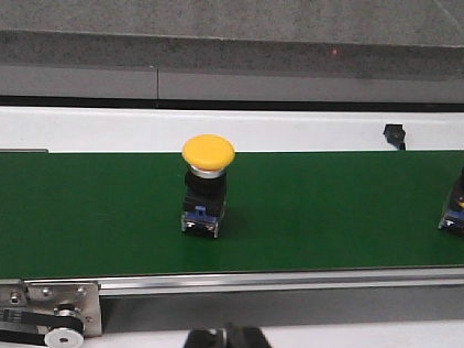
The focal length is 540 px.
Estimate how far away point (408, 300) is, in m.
0.49
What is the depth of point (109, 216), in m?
0.44
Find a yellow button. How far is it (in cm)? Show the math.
Pixel: (207, 151)
Endpoints: (183, 152), (234, 152)
Size in the image = 234 - 183 = 51 px
Physical size ~ 3.7 cm
Depth = focal length * physical size / size in the image = 540 * 3.7 / 51 = 39.2 cm
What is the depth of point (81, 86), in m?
0.65
